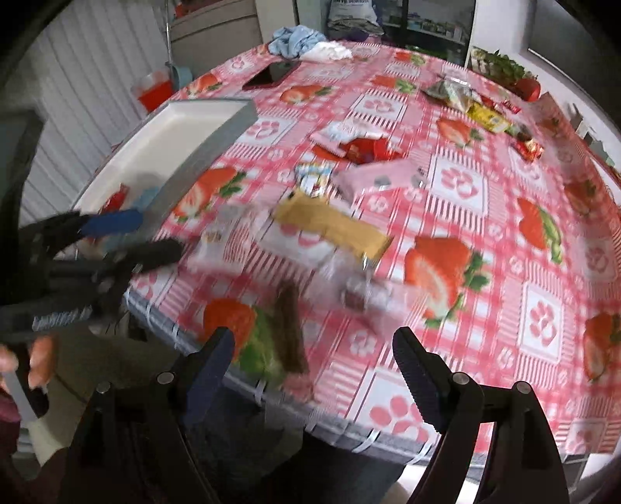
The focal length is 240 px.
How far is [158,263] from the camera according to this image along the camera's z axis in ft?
0.387

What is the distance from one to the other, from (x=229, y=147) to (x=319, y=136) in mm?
117

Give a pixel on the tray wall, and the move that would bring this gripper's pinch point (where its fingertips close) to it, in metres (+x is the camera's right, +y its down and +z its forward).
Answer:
(210, 144), offset (-0.120, -0.177, 0.104)

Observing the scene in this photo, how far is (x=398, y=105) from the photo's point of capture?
0.292 m

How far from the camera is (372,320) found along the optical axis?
167mm

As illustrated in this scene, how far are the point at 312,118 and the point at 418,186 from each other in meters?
0.173

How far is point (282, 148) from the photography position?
0.256 m

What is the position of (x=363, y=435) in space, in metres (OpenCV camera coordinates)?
(0.034, 0.115, 0.129)

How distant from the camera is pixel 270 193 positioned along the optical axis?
226 mm

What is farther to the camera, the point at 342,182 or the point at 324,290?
the point at 342,182

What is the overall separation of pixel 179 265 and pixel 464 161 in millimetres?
340

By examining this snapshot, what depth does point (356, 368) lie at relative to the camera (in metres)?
0.152

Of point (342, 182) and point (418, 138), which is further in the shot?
point (418, 138)

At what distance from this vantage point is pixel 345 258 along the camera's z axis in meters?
0.189

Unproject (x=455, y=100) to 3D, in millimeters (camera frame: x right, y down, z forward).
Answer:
(229, -265, 267)

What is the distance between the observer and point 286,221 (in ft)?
0.649

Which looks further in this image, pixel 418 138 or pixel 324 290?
pixel 418 138

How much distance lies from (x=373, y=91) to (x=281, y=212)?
0.298m
